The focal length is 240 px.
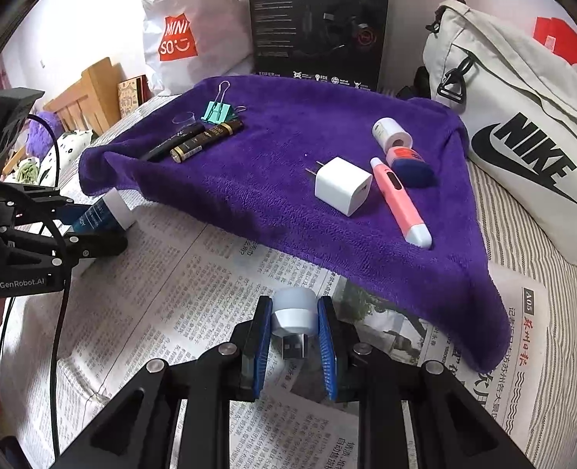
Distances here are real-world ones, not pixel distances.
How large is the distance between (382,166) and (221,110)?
19.1 centimetres

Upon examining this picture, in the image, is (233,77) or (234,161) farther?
(233,77)

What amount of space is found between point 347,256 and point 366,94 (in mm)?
212

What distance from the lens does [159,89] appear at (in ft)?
1.191

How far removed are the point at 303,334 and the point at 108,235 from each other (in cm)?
15.4

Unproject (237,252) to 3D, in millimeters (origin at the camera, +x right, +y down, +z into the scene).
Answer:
(-33, 12, 150)

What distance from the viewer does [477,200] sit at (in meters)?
0.175

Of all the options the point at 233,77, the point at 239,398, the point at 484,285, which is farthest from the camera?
the point at 233,77

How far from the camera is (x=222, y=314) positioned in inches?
4.96

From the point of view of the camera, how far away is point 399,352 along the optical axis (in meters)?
0.107

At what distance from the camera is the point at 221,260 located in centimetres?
14.7

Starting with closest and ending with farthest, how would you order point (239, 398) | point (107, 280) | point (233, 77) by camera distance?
point (239, 398), point (107, 280), point (233, 77)

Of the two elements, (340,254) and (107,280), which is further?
(107,280)

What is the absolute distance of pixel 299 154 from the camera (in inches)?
8.00

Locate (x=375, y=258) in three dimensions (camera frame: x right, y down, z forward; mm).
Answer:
(42, 12, 110)

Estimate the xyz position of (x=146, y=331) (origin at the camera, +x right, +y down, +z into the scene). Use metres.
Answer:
(-0.088, 0.058, 0.118)

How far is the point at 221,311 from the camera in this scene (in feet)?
0.417

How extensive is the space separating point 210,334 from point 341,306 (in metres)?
0.075

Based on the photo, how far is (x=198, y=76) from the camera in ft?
1.061

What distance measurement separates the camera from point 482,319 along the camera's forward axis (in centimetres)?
8.6

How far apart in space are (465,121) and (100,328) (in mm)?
375

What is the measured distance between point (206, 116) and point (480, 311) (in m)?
0.315

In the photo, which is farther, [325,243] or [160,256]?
[160,256]
